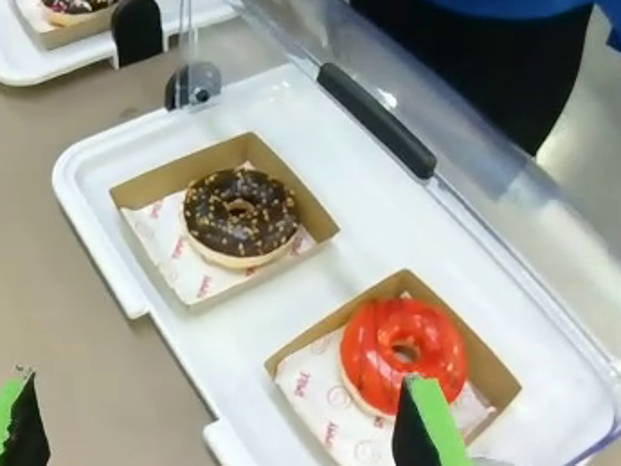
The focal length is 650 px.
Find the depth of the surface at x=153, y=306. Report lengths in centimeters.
About 47.3 centimeters from the camera.

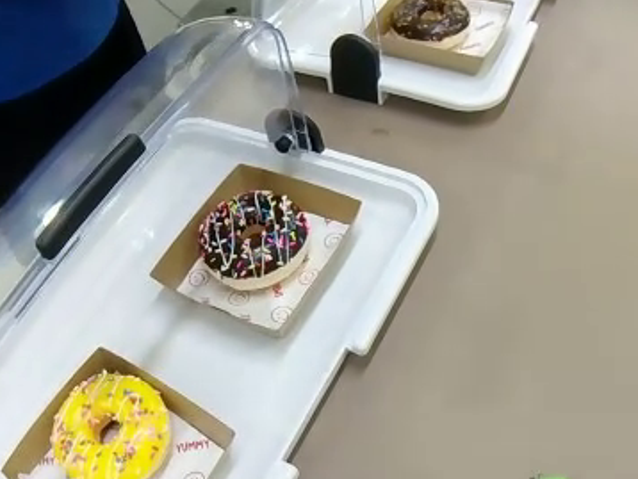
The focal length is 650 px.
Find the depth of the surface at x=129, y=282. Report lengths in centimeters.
About 56.3 centimeters from the camera.

